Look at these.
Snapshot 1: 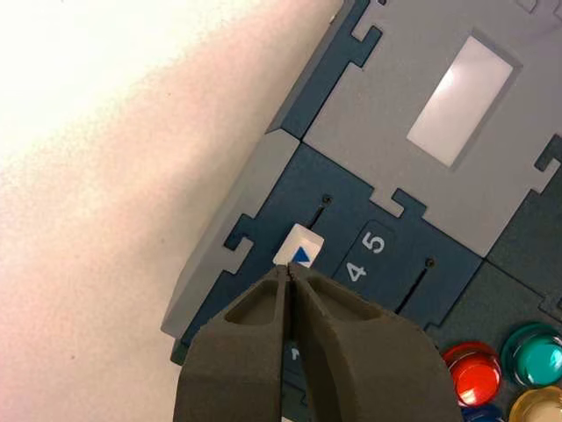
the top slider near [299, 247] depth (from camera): 6.1 inches
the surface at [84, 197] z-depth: 8.9 inches
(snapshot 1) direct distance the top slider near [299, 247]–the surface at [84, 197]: 5.9 inches
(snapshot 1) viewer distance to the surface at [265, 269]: 6.3 inches
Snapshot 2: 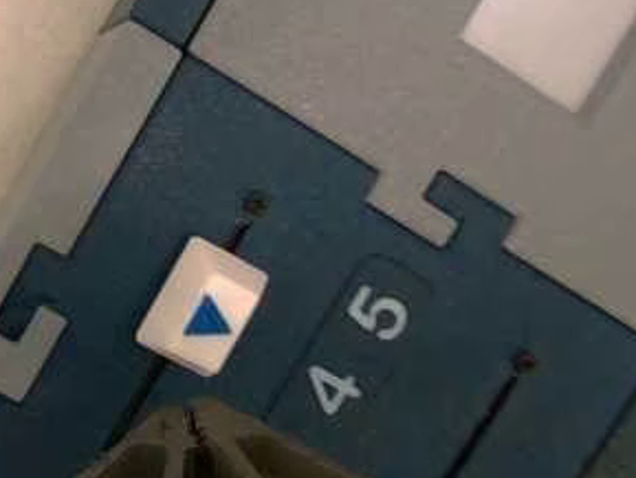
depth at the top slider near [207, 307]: 5.9 inches
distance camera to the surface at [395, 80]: 6.2 inches
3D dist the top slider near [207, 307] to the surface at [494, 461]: 2.4 inches
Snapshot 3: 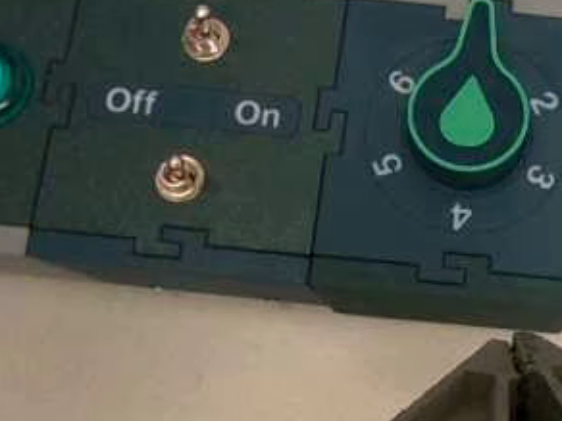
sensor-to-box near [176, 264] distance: 11.8 inches
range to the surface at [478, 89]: 10.7 inches
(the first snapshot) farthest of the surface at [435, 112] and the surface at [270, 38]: the surface at [270, 38]
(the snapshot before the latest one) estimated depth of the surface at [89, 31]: 8.8 inches
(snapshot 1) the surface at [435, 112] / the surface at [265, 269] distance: 3.8 inches
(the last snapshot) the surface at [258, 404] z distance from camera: 14.6 inches
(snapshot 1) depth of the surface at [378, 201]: 6.4 inches
